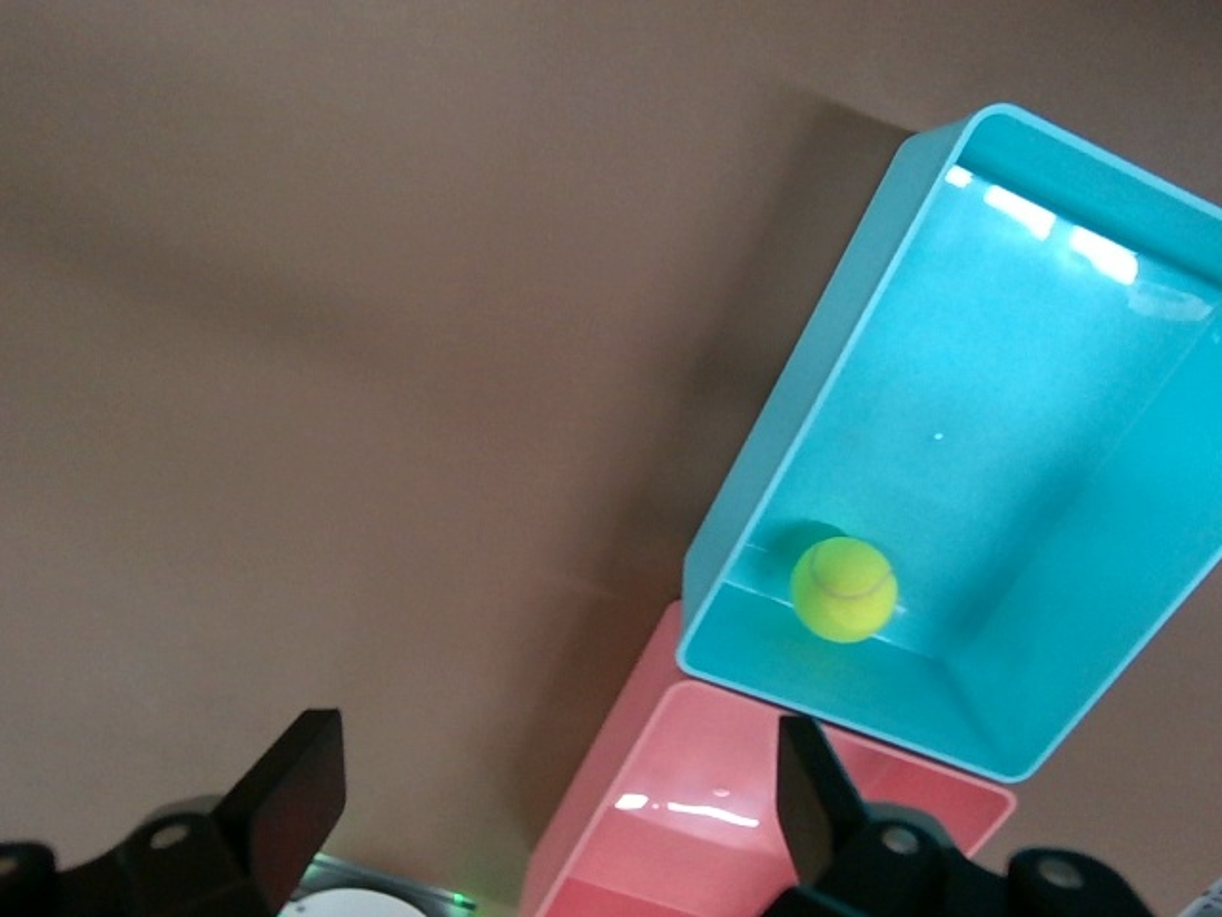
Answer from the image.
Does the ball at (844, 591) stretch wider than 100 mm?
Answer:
no
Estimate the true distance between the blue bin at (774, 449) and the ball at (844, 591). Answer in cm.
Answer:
12.0 cm
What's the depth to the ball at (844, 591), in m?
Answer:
0.452 m
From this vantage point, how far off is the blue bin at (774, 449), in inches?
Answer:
15.4 in
